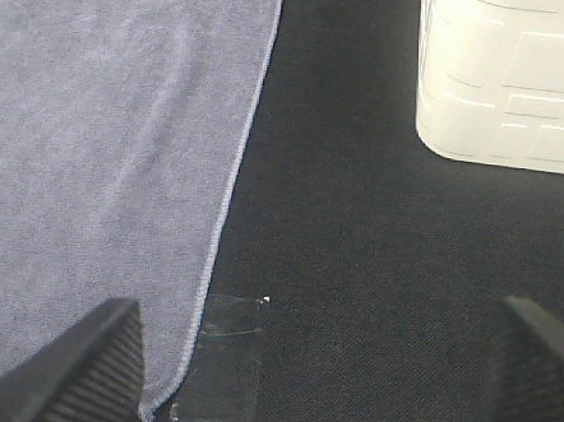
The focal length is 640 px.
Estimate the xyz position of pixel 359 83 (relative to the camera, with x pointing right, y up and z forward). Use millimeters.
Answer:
(62, 102, 503)

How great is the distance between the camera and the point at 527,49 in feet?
1.173

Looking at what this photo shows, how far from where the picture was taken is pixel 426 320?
37.7 centimetres

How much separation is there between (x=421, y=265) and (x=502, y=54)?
5.41 inches

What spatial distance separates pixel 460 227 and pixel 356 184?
0.248ft

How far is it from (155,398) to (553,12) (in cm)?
29.6

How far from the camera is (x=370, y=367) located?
36.1 cm

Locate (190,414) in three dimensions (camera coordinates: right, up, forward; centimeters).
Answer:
(-4.7, -10.7, 34.6)

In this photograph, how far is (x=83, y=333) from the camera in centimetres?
10.2

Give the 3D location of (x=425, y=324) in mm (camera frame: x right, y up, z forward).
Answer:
(85, -67, 376)

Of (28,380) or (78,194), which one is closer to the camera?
(28,380)

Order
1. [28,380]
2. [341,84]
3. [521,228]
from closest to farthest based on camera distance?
[28,380] → [521,228] → [341,84]

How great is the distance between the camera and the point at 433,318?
37.9 centimetres

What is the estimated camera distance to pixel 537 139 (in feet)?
1.370

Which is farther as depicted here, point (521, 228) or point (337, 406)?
point (521, 228)

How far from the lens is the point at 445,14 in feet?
1.211

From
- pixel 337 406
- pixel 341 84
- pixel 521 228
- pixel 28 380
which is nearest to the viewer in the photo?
pixel 28 380

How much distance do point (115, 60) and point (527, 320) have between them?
468mm

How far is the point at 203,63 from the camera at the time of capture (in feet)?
1.692

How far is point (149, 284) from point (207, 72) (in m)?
0.196

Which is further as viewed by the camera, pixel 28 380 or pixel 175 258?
pixel 175 258

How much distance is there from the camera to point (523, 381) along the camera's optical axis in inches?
4.09

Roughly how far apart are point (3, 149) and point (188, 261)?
0.164 meters
